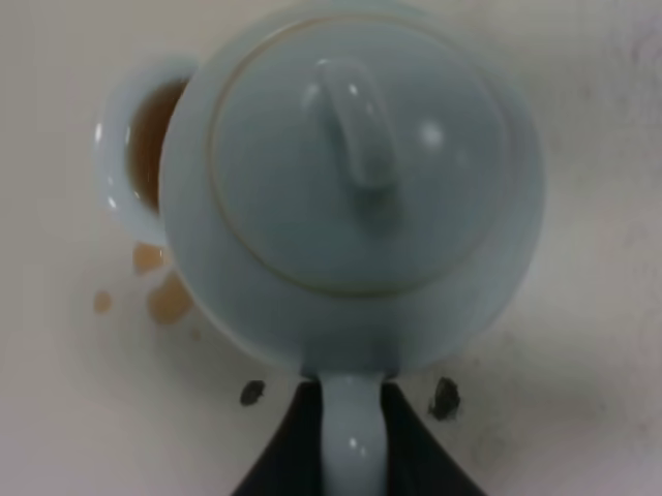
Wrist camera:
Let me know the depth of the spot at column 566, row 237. From the lens, the spot at column 566, row 237 is about 16.9 cm away.
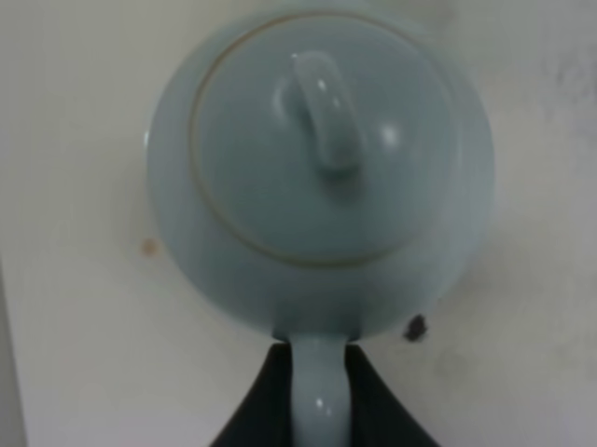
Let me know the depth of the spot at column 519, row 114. From the lens, the spot at column 519, row 114 is about 19.5 cm away.
